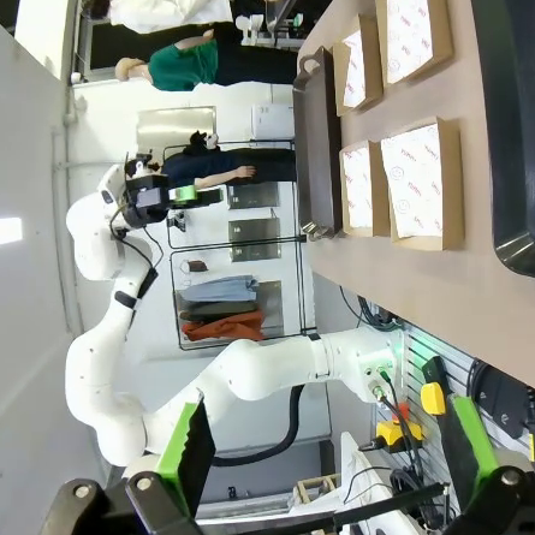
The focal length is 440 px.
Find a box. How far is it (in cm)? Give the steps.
Position in the image: (369, 204)
Endpoints: (363, 142), (367, 236)
Size in pixels = √((367 - 363)² + (236 - 142)²) = 94 px
True size ≈ 14.8 cm
Distance from the camera = focal length · true size / size in pixels = 440 · 14.8 / 94 = 69.3 cm
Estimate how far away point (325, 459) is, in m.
4.959
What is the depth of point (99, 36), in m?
3.617
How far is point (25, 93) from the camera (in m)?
2.671
